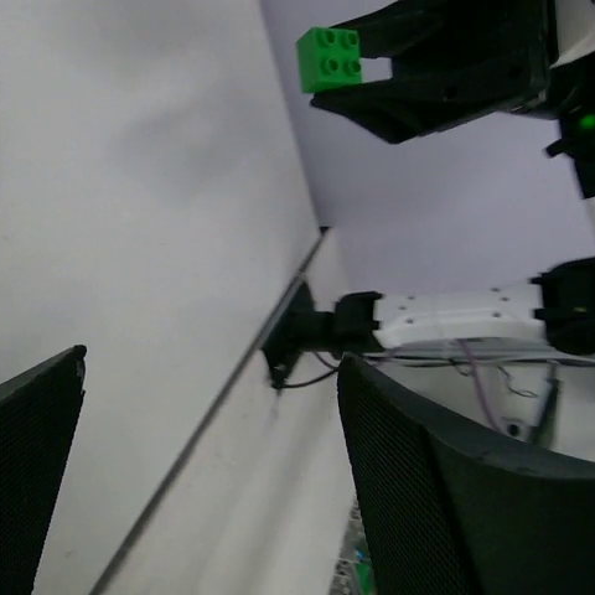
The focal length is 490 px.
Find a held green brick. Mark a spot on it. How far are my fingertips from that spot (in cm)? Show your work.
Where the fingertips would meet: at (208, 358), depth ≈ 14.9 cm
Held green brick: at (331, 58), depth ≈ 28.3 cm
Forward = object depth - fingertip depth = 28.3 - 14.9 = 13.4 cm
Right of the fingertips ≈ 6.7 cm
Down from the fingertips ≈ -16.0 cm
Distance = √(forward² + right² + down²) = √(13.4² + 6.7² + (-16.0)²) = 21.9 cm
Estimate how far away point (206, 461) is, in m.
0.545
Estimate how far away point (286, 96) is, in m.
0.835
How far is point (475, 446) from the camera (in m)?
0.078
